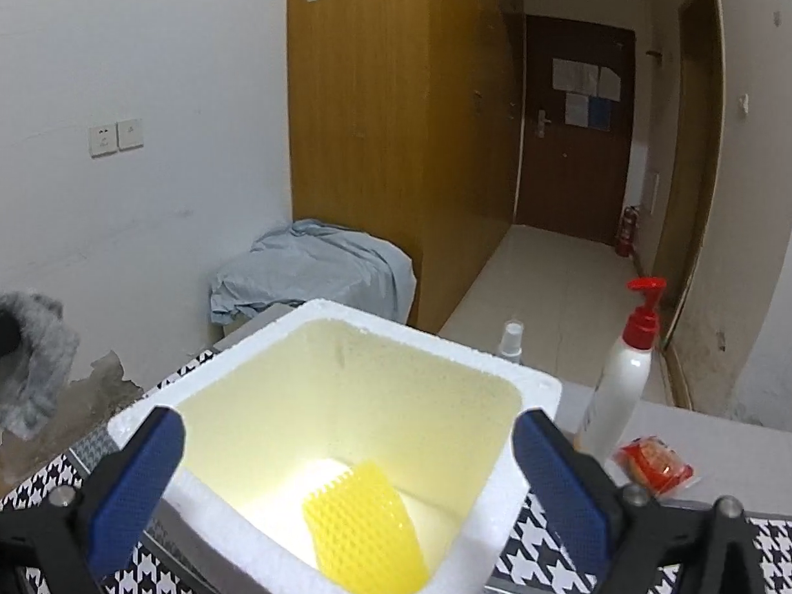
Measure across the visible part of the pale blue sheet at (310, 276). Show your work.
True size ~ 72.3 cm
Endpoints: (208, 288), (412, 265)
Size in pixels = sqrt((412 - 208)**2 + (288 - 265)**2) = 205 px
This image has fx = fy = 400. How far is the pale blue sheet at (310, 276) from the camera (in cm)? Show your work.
Distance from the camera = focal length * true size / size in pixels = 400 * 72.3 / 205 = 141.1 cm
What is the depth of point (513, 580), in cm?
22.4
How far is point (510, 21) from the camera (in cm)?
215.9
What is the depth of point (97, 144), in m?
0.85
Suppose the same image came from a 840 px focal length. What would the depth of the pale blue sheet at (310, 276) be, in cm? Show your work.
Distance from the camera = focal length * true size / size in pixels = 840 * 72.3 / 205 = 296.3 cm
